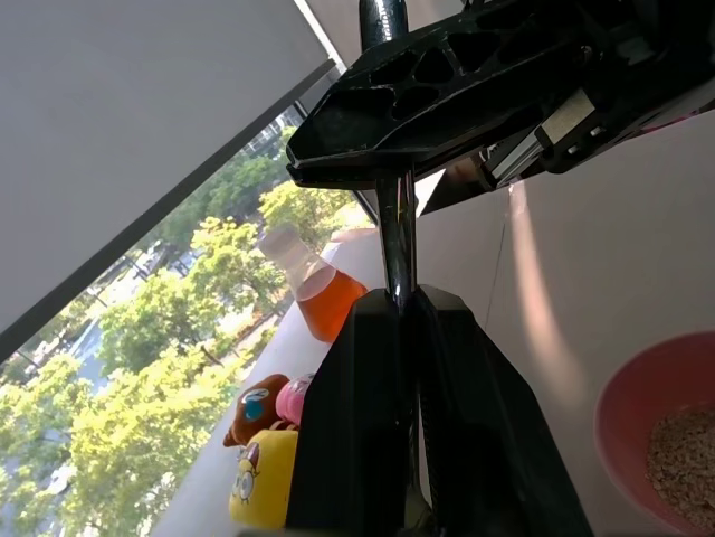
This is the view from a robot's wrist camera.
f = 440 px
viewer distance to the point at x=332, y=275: 0.52 m.
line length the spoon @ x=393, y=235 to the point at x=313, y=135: 0.03 m.
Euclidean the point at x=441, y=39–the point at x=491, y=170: 0.06 m.
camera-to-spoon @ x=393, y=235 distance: 0.09 m.
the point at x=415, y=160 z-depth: 0.09 m.
